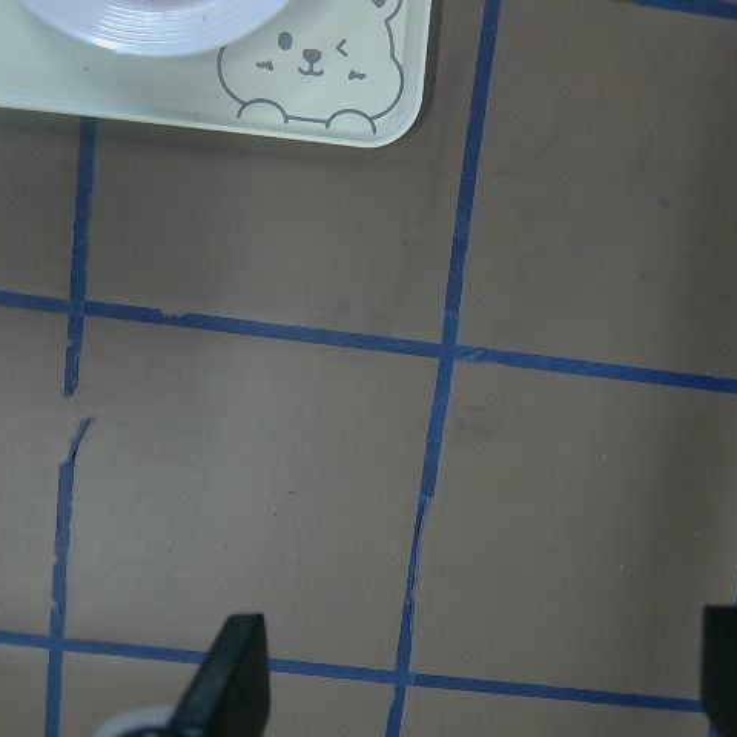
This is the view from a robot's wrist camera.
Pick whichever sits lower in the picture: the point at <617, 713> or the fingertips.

the point at <617, 713>

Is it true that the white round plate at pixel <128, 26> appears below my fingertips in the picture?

no

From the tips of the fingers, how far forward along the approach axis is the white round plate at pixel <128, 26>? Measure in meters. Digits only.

0.30

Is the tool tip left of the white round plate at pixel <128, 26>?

no

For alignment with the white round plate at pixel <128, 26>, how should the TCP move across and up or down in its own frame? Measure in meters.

0.20 to the left, then 0.24 up

